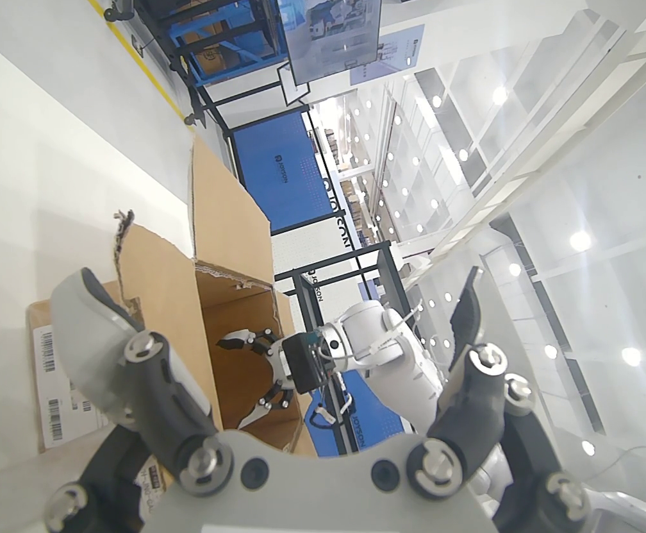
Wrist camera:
Prompt: Compared with point (x=19, y=445), is point (x=439, y=262) farther from the camera? Reply YES or NO.
Response: YES

Prompt: What is the distance between the camera and point (x=609, y=270)? Tell me briefly.
Response: About 4.0 m.

Prompt: What depth would a depth sensor at the camera report for point (x=479, y=29)? Answer in a sentence.
Response: I'd estimate 3.3 m.

Prompt: Estimate how far point (x=591, y=237) lies from point (x=424, y=154) in the physical scene. Tell me briefly.
Response: Estimated: 2.9 m.

Prompt: So how far away from us is point (x=424, y=154) in this picture? Tell me briefly.
Response: Estimated at 5.5 m.

